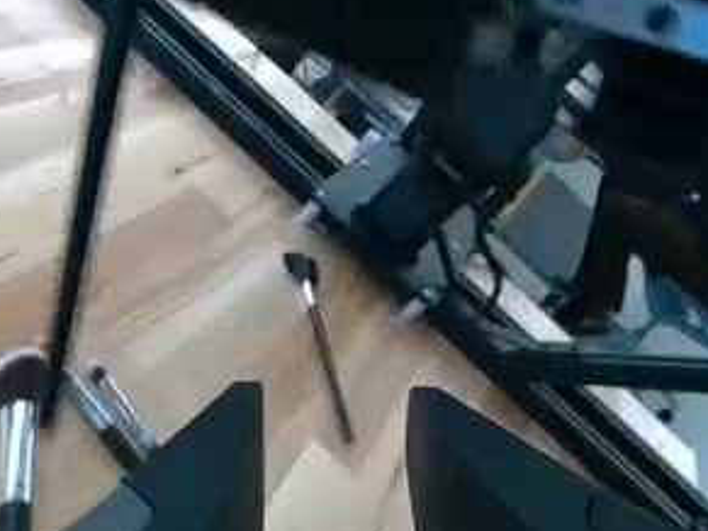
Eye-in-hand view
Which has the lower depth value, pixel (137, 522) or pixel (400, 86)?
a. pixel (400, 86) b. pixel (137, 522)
b

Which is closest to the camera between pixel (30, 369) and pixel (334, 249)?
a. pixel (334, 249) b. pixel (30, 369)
b

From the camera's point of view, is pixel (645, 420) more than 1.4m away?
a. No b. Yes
a

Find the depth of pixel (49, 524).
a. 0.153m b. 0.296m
b

